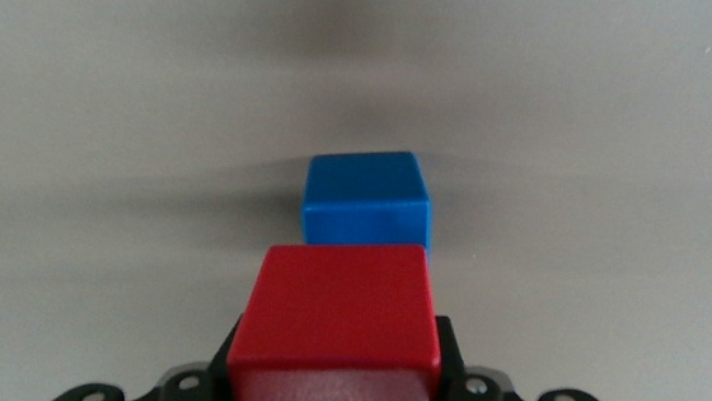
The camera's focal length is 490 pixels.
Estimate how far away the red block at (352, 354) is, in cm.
11.9
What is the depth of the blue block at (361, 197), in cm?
19.4
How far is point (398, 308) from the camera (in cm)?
13.6
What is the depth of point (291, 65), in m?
0.214
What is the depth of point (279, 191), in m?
0.237
